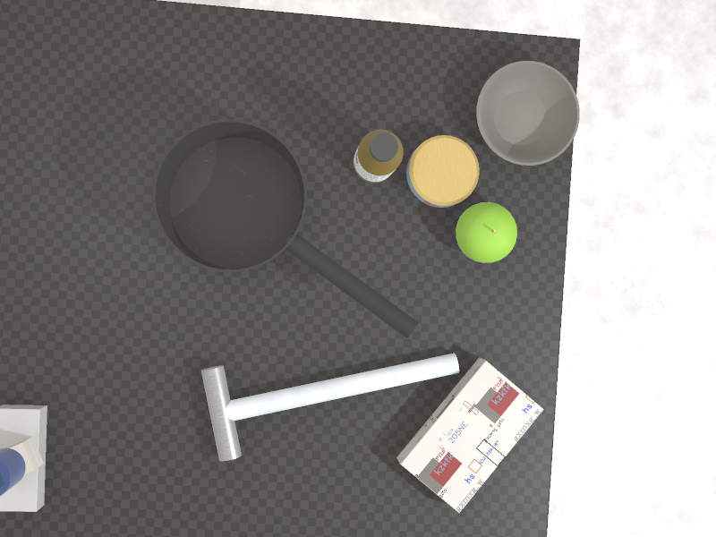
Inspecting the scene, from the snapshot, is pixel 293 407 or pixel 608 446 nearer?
pixel 293 407

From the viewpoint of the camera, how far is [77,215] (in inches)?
40.96

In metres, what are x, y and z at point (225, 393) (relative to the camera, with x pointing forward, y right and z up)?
(1.029, -0.158, -0.148)

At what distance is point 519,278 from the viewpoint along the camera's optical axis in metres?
1.078

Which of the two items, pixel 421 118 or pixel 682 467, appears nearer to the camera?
pixel 421 118

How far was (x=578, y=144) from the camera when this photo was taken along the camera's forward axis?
1.819 m

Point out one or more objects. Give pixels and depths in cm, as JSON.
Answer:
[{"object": "hammer", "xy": [306, 395], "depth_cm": 103.2}, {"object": "bowl", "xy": [528, 113], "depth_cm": 107.7}, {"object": "box", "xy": [469, 434], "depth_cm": 103.2}, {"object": "can", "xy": [442, 171], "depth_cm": 103.7}]

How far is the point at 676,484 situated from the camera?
5.994 ft

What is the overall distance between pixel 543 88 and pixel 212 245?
45.0cm

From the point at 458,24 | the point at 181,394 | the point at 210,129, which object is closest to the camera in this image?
the point at 210,129

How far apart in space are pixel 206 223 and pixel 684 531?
1.318 meters

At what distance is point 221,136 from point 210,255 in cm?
14.3

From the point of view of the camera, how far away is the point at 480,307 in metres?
1.074

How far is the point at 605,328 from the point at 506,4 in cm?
71.0

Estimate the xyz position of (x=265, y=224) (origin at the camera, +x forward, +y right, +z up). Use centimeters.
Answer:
(105.2, -11.2, 5.4)

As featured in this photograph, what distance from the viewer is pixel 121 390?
104.2cm

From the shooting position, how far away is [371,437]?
1.063 meters

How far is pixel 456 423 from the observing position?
103.1 cm
